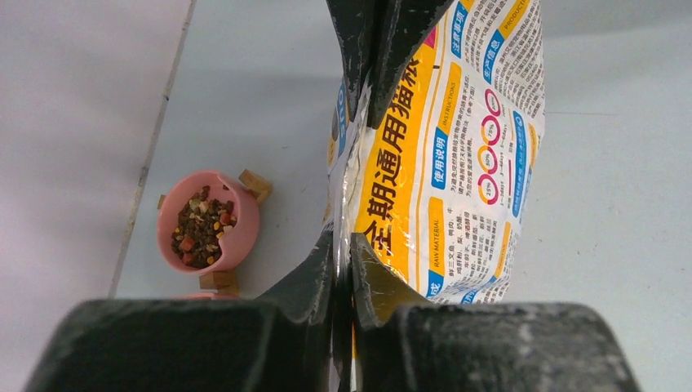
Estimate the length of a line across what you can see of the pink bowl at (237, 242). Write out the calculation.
True size ≈ 13.3 cm
Edge pixels: (157, 222), (259, 222)
Apparent size = 259 − 157 = 102 px
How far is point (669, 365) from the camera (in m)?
0.290
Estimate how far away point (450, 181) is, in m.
0.191
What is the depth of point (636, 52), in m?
0.356
